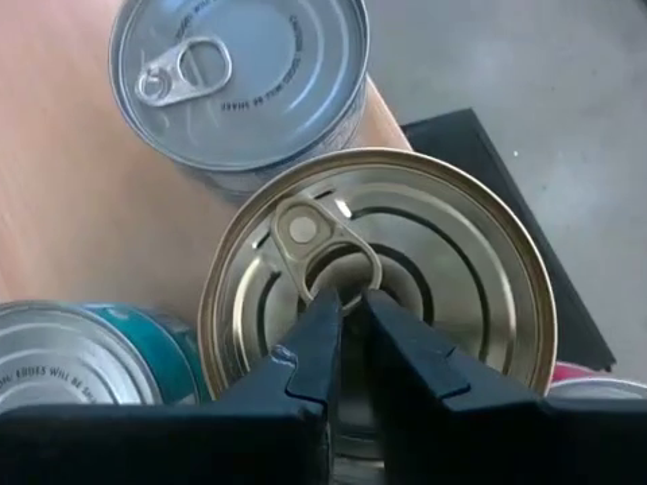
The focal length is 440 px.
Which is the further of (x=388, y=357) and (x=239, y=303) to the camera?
(x=239, y=303)

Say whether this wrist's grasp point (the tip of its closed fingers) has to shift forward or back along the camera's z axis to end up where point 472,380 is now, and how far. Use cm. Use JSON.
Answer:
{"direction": "back", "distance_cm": 4.5}

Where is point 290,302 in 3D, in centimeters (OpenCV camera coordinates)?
(-0.9, 1.5, 11.4)

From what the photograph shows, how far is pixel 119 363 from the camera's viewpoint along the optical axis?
0.415 ft

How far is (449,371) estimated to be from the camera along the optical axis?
6.7 cm

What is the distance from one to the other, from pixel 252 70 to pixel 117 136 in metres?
0.099

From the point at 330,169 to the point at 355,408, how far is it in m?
0.058

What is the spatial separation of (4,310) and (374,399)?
0.380ft

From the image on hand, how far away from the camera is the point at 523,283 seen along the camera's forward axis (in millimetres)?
106

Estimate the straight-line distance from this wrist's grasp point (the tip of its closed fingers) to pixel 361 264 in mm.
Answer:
13

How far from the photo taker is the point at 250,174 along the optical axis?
0.449 ft

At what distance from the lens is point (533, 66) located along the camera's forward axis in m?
1.198

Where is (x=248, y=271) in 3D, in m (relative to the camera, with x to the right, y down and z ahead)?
(-0.019, 0.007, 0.114)

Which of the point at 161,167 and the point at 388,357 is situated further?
the point at 161,167

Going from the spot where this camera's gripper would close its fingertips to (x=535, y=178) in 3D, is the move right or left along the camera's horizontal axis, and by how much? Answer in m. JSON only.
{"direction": "right", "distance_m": 0.548}

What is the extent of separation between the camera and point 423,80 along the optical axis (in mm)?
1203

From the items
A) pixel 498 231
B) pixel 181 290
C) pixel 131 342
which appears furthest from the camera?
pixel 181 290

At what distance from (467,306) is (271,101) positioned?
8.4 centimetres

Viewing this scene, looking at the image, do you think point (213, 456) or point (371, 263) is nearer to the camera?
point (213, 456)

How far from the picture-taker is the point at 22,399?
0.128 metres

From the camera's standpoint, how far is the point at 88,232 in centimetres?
19.8

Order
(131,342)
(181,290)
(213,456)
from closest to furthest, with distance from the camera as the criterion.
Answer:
(213,456), (131,342), (181,290)

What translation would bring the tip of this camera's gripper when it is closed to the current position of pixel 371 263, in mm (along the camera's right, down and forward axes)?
(3, -13, 2)

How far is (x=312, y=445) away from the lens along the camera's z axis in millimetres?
45

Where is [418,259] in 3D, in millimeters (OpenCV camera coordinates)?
(24, 4, 112)

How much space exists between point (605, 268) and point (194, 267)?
1204 mm

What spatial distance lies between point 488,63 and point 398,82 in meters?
0.255
